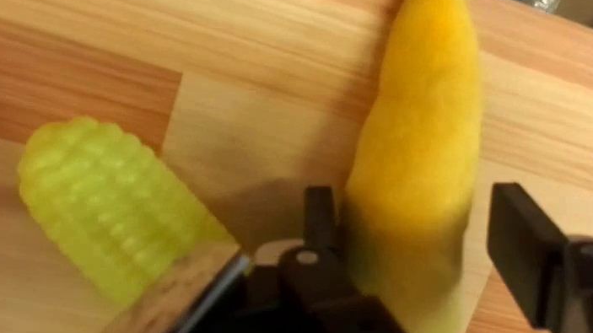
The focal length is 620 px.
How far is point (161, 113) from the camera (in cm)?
17.3
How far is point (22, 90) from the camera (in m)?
0.166
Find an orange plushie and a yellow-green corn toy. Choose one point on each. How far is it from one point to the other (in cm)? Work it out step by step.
Orange plushie: pixel (421, 113), depth ≈ 15.7 cm
Yellow-green corn toy: pixel (113, 206), depth ≈ 14.8 cm
Difference in the image plane ≈ 7.9 cm
Depth difference = 15.7 - 14.8 = 0.9 cm
Distance = sqrt(difference in the image plane^2 + depth difference^2) = sqrt(7.9^2 + 0.9^2) = 8.0 cm
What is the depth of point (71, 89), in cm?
16.8
